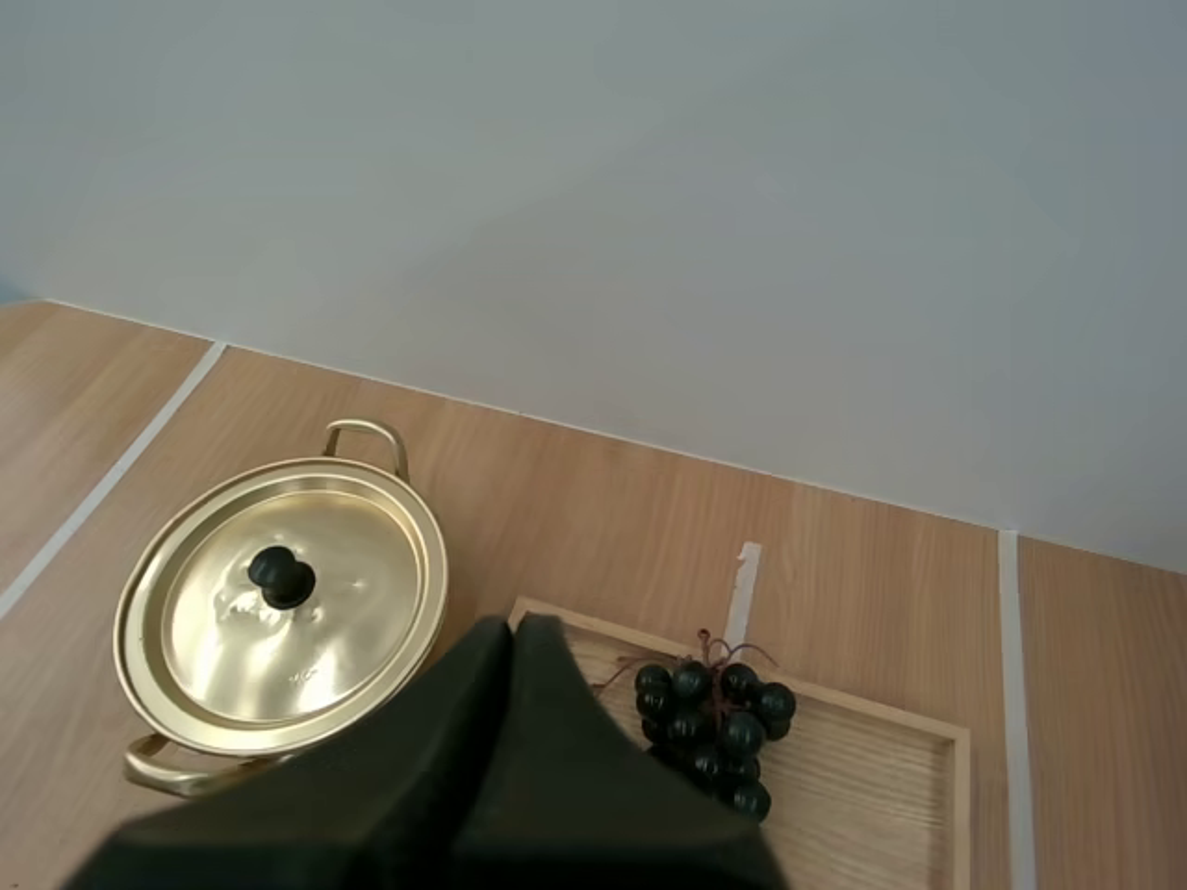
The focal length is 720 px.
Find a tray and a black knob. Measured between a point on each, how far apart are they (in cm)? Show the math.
Tray: at (867, 777), depth: about 38.2 cm
Black knob: at (286, 579), depth: about 35.9 cm
Gap in the image plane: about 32.0 cm
Depth gap = 38.2 - 35.9 = 2.3 cm
Straight-line distance = sqrt(gap in the image plane^2 + depth gap^2) = sqrt(32.0^2 + 2.3^2) = 32.1 cm
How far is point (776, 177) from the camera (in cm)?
33.7
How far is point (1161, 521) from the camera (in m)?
0.43
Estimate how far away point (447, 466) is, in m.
0.52
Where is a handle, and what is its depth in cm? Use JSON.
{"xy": [336, 427], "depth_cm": 42.9}
